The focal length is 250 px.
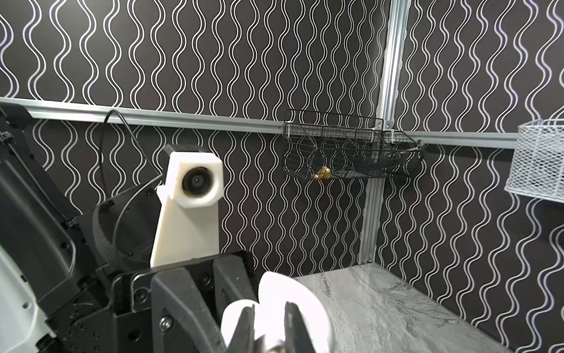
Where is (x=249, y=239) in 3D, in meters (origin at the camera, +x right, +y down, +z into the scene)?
(-0.094, 0.165, 0.682)

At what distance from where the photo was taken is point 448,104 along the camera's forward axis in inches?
26.33

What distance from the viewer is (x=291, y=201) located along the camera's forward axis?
0.73m

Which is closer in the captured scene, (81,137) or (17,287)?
(17,287)

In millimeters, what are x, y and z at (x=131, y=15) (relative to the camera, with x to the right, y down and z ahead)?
(-303, -302, 477)

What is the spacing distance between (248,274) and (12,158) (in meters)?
0.25

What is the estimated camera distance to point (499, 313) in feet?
1.85

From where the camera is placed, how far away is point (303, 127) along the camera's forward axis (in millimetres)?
678

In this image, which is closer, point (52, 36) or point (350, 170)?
point (52, 36)

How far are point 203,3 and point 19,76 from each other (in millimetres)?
373

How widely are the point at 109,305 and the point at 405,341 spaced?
55.9cm

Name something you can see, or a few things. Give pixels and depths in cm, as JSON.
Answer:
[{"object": "lid", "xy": [309, 308], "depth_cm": 10.4}]

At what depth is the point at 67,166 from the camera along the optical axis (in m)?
0.47

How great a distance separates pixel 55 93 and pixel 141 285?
504mm

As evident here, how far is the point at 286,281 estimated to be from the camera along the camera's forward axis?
0.384 ft

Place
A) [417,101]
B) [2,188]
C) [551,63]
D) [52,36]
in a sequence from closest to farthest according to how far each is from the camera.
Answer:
1. [2,188]
2. [52,36]
3. [551,63]
4. [417,101]

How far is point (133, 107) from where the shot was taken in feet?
1.66

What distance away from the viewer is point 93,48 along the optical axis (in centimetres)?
45.9
